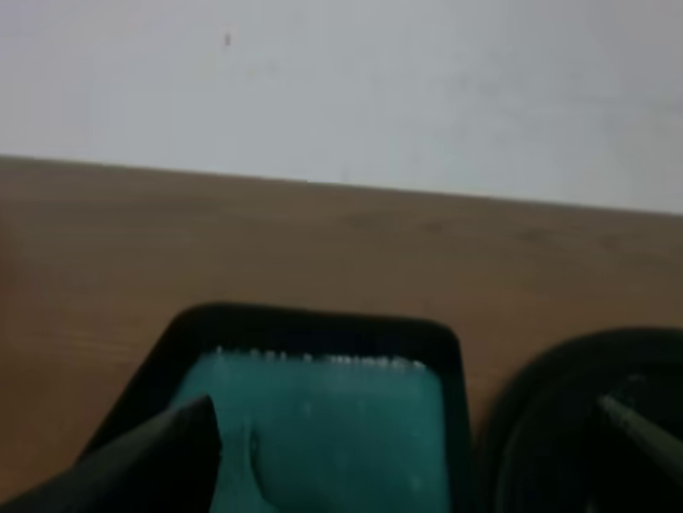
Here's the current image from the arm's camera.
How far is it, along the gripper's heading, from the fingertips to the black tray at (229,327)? It's 18.9 cm.
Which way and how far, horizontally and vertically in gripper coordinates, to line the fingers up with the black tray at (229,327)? Move the gripper 11.6 cm to the left and 10.8 cm down.
